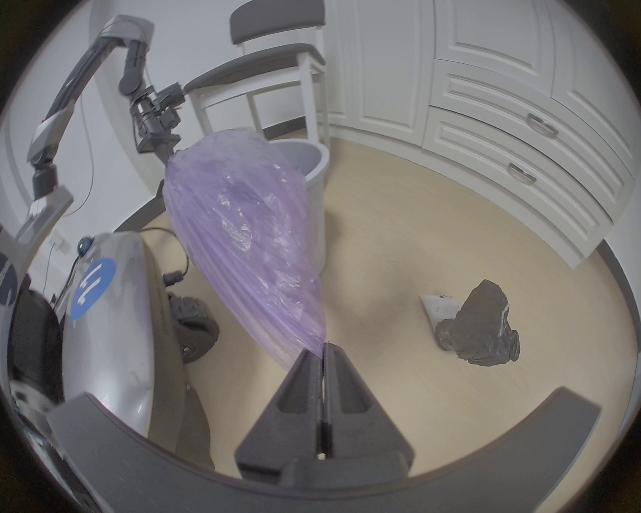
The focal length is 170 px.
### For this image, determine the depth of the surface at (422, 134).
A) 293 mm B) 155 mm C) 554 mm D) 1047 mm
C

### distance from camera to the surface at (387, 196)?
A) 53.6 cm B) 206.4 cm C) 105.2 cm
A

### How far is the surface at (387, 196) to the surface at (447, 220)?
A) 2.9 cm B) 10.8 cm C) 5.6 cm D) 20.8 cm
D

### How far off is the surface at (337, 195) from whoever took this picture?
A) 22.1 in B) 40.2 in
A

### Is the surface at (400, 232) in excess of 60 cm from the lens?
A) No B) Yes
A

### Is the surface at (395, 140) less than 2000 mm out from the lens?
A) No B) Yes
B

